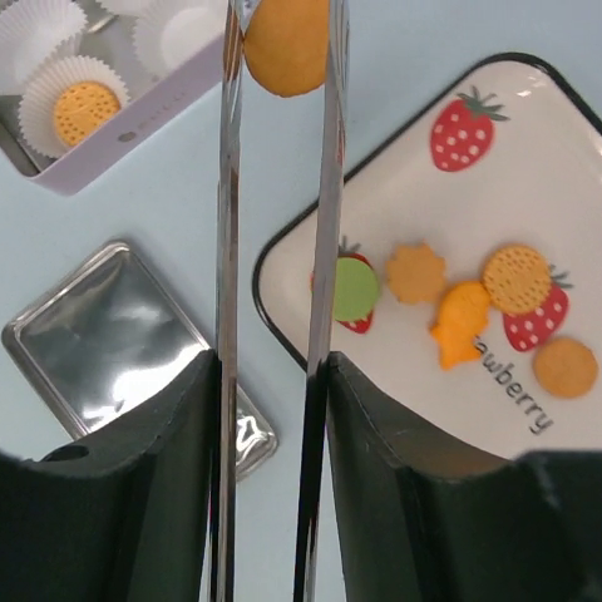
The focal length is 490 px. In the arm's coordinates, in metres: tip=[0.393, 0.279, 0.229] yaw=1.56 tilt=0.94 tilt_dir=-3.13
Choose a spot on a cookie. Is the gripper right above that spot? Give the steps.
Cookie: at (286, 45)
Going straight down, the gripper lands at: (281, 343)
Offset right in the image ≈ 0.005 m
Offset up in the image ≈ 0.116 m
Image right, in the arm's axes = (cos(yaw), sin(yaw)) = (cos(1.56), sin(1.56)) = (0.011, 1.000)
Image up, in the arm's axes = (-sin(yaw), cos(yaw)) = (-1.000, 0.011)
Move = offset right × image right + offset up × image up = 0.005 × (0.011, 1.000) + 0.116 × (-1.000, 0.011) = (-0.116, 0.006) m
Target = tip + move = (0.393, 0.279) + (-0.116, 0.006) = (0.277, 0.285) m
Distance to move = √((-0.116)² + 0.006²) = 0.116 m
Lined up (within 0.02 m)? 0.116 ≥ 0.02, so no
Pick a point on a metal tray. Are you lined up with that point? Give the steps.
Metal tray: at (113, 336)
Going straight down, the gripper lands at: (281, 343)
Offset right in the image ≈ -0.124 m
Offset up in the image ≈ 0.005 m
Image right, in the arm's axes = (cos(yaw), sin(yaw)) = (cos(1.56), sin(1.56)) = (0.011, 1.000)
Image up, in the arm's axes = (-sin(yaw), cos(yaw)) = (-1.000, 0.011)
Move = offset right × image right + offset up × image up = -0.124 × (0.011, 1.000) + 0.005 × (-1.000, 0.011) = (-0.006, -0.124) m
Target = tip + move = (0.393, 0.279) + (-0.006, -0.124) = (0.387, 0.155) m
Distance to move = √((-0.006)² + (-0.124)²) = 0.124 m
Lined up (within 0.02 m)? 0.124 ≥ 0.02, so no
